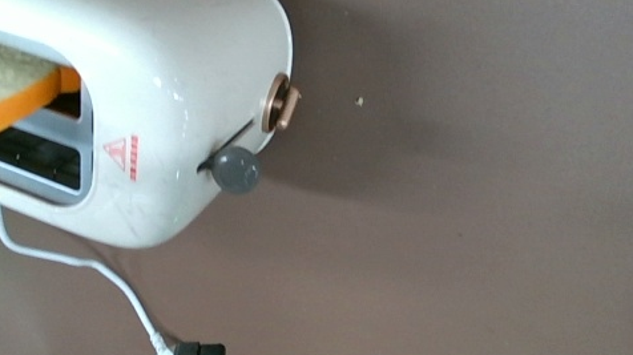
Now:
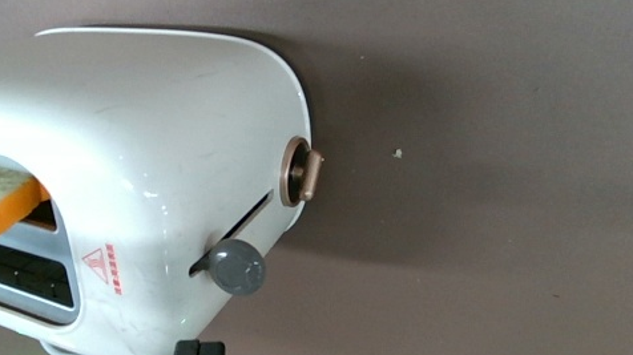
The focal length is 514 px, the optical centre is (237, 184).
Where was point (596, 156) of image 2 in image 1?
[513, 126]
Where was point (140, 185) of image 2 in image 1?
[171, 89]
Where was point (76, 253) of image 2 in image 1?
[98, 141]
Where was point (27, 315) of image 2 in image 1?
[28, 194]
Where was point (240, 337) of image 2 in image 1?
[187, 247]
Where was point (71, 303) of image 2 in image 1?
[77, 186]
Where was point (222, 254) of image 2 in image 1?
[224, 158]
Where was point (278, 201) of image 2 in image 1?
[259, 126]
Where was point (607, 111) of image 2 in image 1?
[528, 91]
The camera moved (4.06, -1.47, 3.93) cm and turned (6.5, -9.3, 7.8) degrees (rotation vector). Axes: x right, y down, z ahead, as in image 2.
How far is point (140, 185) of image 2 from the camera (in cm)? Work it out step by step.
Match in image 1: (171, 89)
Lens distortion: small
Corrected for the turn = (171, 89) rotated by (-6.5, 9.3, -7.8) degrees = (247, 153)
Parallax in x = 247 - 140 = 107 px
Pixels from centre = 247 - 237 = 10 px
Depth = (focal length · move right - pixels from centre · move ahead) / parallax = (514 · 4.06 - 10 · 3.93) / 107 = (2086.84 - 39.3) / 107 = 2047.54 / 107 = 19.1 cm
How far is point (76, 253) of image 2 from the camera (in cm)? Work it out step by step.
Match in image 1: (98, 141)
Lens distortion: small
Corrected for the turn = (98, 141) rotated by (-6.5, 9.3, -7.8) degrees = (184, 213)
Parallax in x = 184 - 76 = 108 px
Pixels from centre = 184 - 237 = -53 px
Depth = (focal length · move right - pixels from centre · move ahead) / parallax = (514 · 4.06 - (-53) · 3.93) / 108 = (2086.84 - (-208.29)) / 108 = 2295.13 / 108 = 21.3 cm
